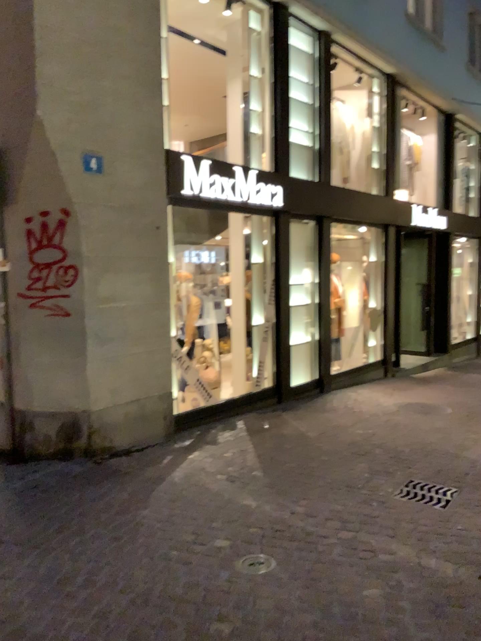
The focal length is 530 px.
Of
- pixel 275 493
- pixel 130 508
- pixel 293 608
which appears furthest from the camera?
pixel 275 493

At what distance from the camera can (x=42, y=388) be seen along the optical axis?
15.1 ft

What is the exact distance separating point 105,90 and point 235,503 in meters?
3.53

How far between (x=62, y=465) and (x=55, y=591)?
1905 millimetres

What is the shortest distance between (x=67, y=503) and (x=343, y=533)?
181cm

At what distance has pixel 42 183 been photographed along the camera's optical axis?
437 centimetres

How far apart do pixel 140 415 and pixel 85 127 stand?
258cm

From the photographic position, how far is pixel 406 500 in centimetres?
371

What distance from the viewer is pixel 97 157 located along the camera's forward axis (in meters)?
4.56

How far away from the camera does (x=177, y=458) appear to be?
14.9 feet

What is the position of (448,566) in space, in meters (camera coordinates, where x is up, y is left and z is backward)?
(-1.33, -1.10, -2.81)

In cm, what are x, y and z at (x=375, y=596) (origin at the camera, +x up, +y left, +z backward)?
(-133, -64, -252)

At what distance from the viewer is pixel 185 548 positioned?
2.97m

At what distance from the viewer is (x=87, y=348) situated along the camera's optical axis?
4.54 meters

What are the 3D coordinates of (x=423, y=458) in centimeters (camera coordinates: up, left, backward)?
(-126, -161, -466)

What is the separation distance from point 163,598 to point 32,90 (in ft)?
12.5

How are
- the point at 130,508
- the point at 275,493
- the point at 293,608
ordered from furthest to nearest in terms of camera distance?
the point at 275,493
the point at 130,508
the point at 293,608

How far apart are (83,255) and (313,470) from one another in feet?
8.52

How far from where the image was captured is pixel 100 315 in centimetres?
463

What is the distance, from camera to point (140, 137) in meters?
4.94

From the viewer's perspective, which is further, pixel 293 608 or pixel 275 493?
pixel 275 493
